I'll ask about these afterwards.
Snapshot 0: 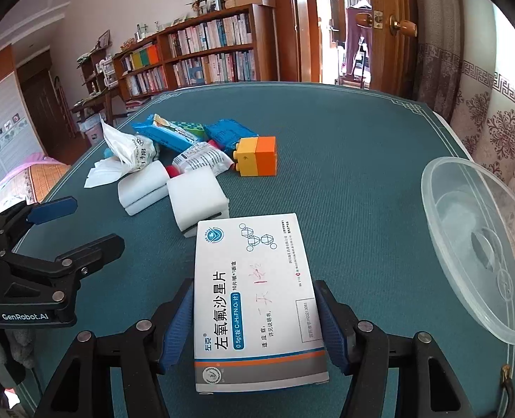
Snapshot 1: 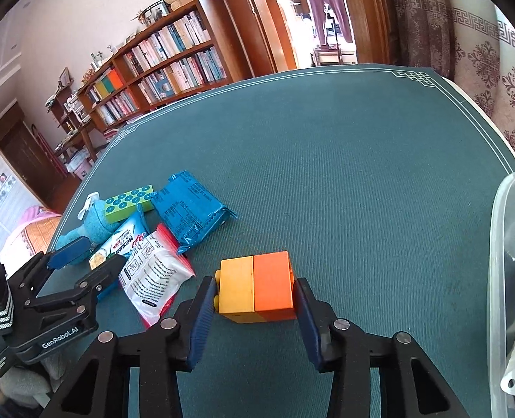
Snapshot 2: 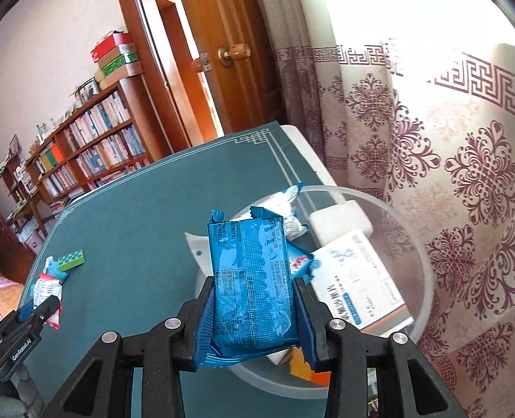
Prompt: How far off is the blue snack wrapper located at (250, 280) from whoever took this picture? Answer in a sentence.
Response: The camera is separated from the blue snack wrapper located at (250, 280) by 106 mm.

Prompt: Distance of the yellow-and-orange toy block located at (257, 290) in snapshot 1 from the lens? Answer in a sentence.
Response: The yellow-and-orange toy block located at (257, 290) in snapshot 1 has a depth from the camera of 103 mm.

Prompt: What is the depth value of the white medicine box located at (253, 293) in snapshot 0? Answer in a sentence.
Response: The depth of the white medicine box located at (253, 293) in snapshot 0 is 102 mm.

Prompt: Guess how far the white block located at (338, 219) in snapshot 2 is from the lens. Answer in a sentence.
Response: Seen from the camera, the white block located at (338, 219) in snapshot 2 lies at a depth of 214 mm.

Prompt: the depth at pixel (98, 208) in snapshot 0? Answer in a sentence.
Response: The z-distance from the camera to pixel (98, 208) in snapshot 0 is 233 mm.

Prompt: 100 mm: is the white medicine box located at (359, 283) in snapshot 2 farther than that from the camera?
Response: Yep

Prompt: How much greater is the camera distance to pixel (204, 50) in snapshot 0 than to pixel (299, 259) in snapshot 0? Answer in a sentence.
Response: The depth of pixel (204, 50) in snapshot 0 minus the depth of pixel (299, 259) in snapshot 0 comes out to 997 mm.

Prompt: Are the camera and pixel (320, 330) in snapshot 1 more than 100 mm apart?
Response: Nope

